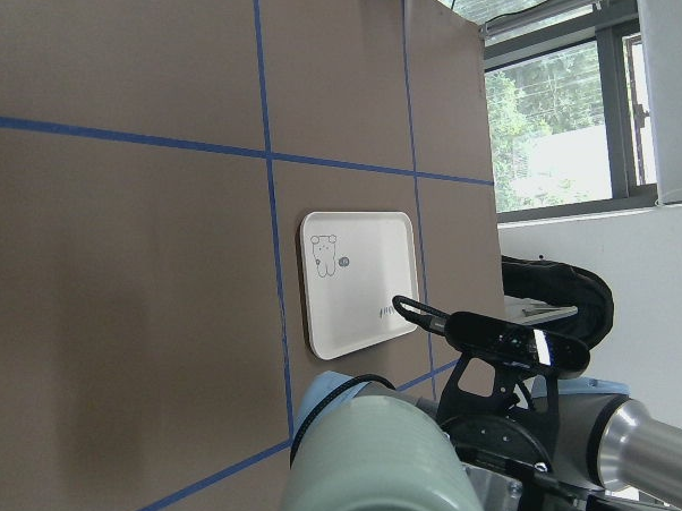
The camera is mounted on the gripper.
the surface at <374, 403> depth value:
291 mm
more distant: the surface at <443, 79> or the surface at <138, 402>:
the surface at <443, 79>
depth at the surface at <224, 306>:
657 mm
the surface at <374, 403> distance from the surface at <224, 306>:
402 mm
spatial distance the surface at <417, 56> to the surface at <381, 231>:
406 mm
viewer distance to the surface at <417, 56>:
1083 mm
